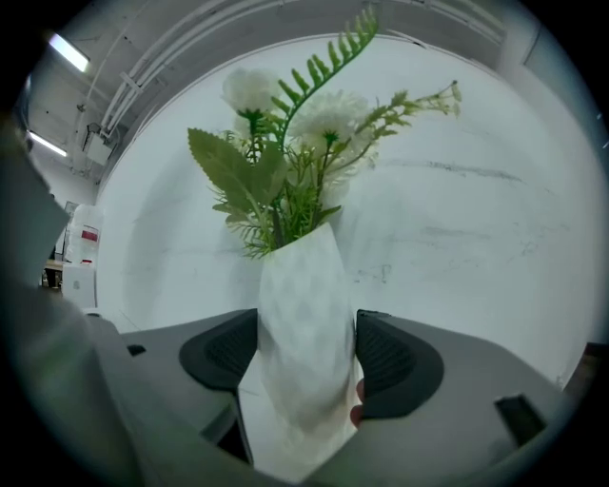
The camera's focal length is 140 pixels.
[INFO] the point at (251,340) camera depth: 3.0 inches
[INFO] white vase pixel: (301,304)
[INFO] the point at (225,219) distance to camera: 7.9 inches
